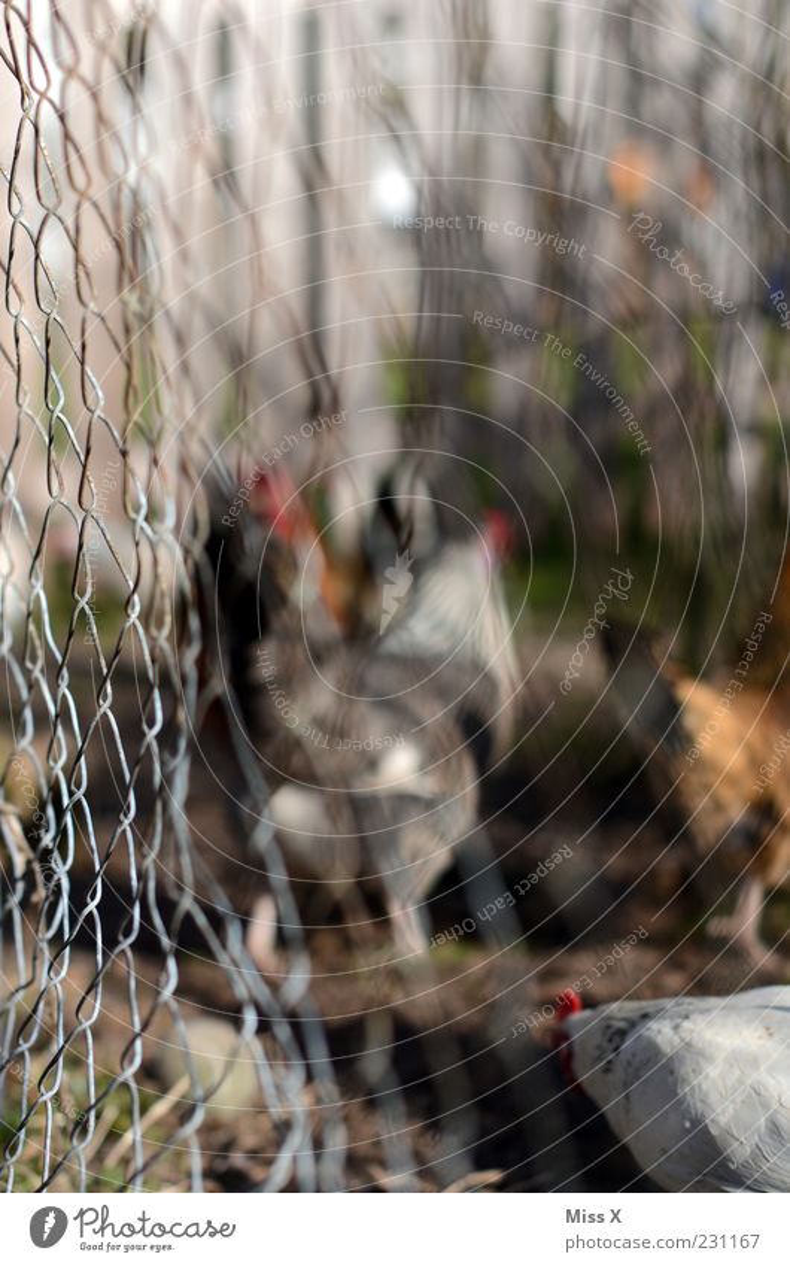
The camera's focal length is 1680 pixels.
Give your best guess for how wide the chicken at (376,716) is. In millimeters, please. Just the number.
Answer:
227
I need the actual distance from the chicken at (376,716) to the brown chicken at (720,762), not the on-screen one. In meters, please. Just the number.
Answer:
0.292
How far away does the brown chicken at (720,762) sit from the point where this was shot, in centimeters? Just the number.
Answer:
138.5
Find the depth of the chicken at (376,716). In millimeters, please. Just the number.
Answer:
1442
